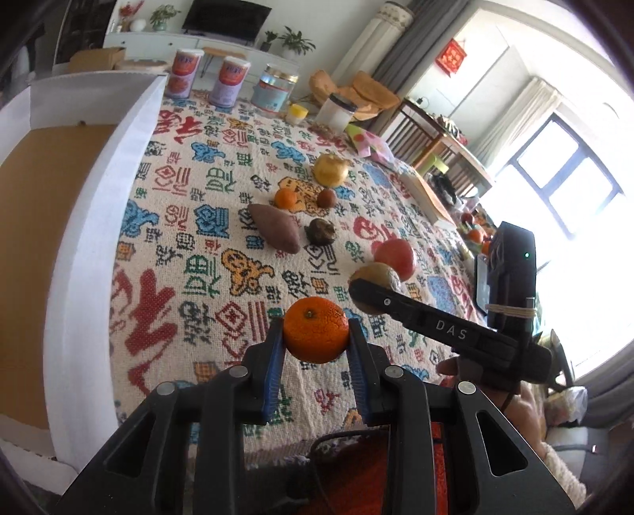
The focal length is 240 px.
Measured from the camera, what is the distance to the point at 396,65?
193.1 cm

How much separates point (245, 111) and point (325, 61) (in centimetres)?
266.2

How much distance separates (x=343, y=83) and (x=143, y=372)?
304.6 centimetres

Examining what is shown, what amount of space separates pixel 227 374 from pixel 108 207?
185 mm

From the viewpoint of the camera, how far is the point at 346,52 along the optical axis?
2.108 m

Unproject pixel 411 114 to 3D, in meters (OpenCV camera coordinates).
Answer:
(1.014, -1.533, 2.053)

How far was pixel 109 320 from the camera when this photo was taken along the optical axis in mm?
157

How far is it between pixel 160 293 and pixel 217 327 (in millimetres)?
65

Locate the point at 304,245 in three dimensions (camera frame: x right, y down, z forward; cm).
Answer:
(-1.3, -2.2, 32.8)

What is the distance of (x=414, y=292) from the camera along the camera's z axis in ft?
1.297

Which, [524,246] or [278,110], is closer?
[524,246]

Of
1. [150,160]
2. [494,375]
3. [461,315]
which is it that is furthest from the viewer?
[461,315]

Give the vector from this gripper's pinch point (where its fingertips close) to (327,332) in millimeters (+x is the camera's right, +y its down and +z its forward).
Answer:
(7, -3, -23)

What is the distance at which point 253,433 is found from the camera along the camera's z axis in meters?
0.169

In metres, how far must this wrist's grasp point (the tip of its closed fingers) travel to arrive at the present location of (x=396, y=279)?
0.132

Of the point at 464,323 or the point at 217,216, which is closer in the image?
the point at 464,323

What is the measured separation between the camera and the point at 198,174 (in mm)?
307

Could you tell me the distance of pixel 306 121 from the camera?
625 millimetres

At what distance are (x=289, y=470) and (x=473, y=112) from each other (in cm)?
367.9

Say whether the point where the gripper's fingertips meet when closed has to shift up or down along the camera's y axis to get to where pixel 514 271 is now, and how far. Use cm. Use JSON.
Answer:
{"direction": "up", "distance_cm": 2.8}

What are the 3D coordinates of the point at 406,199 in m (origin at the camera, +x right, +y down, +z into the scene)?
(0.255, -0.170, 0.620)

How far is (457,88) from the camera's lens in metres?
1.944

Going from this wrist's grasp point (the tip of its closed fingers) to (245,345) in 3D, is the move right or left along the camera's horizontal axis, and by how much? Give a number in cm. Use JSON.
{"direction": "left", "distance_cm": 6.4}

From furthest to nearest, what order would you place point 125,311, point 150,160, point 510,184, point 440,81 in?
point 510,184 → point 440,81 → point 150,160 → point 125,311

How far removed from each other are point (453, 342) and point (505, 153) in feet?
12.153

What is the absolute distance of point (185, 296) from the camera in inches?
8.30

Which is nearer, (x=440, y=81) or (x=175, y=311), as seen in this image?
(x=175, y=311)
